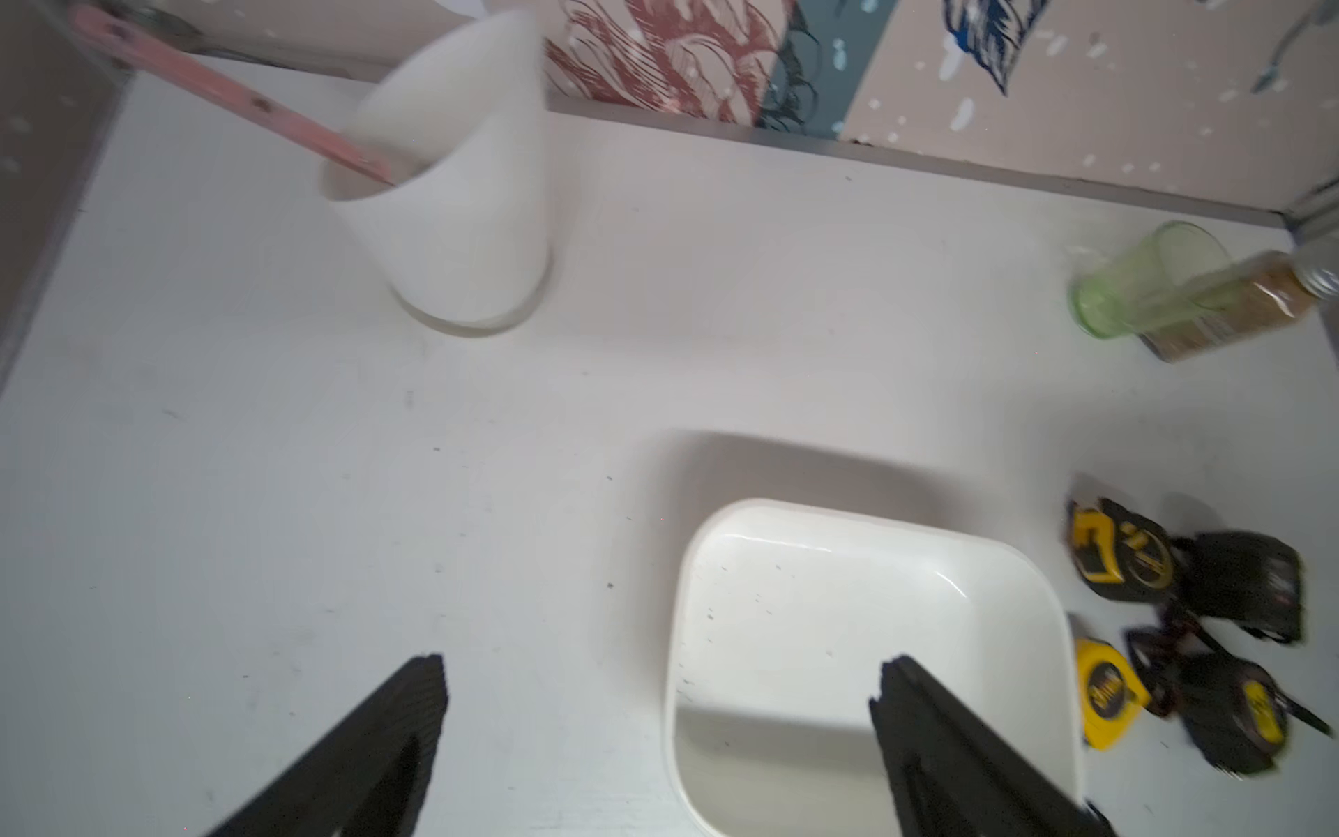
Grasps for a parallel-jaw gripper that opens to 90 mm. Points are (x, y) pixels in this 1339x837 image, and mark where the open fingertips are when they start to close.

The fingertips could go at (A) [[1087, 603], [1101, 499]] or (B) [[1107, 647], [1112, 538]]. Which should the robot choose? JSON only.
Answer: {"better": "A", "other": "finger_hits_object"}

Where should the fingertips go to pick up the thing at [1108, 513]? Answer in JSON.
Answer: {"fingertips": [[1086, 490], [1117, 616]]}

